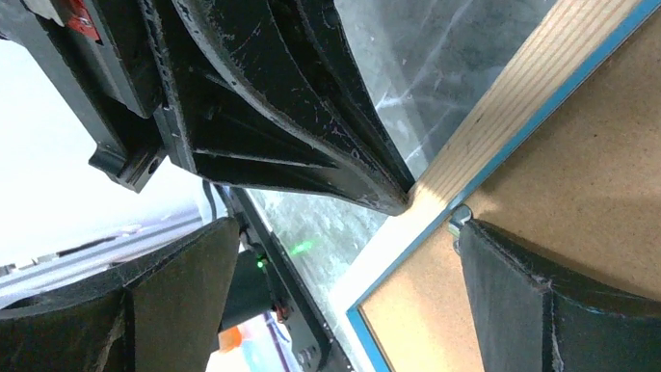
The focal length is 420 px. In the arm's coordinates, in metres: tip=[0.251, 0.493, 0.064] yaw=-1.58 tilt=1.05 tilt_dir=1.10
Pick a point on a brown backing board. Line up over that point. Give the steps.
Brown backing board: at (628, 189)
Going straight down, the gripper lands at: (385, 213)
Offset right in the image ≈ 0.067 m
Offset up in the image ≈ 0.034 m
Image right, in the arm's axes = (cos(yaw), sin(yaw)) = (cos(-1.58), sin(-1.58)) = (-0.009, -1.000)
Image up, in the arm's axes = (-sin(yaw), cos(yaw)) = (1.000, -0.009)
Move = offset right · image right + offset up · image up = 0.067 · (-0.009, -1.000) + 0.034 · (1.000, -0.009) = (0.033, -0.067) m
Target = tip + move = (0.251, 0.493) + (0.033, -0.067) = (0.284, 0.426) m
Length of the move = √(0.033² + (-0.067)²) = 0.075 m
Lined up before moving (within 0.02 m)? 0.075 ≥ 0.02, so no
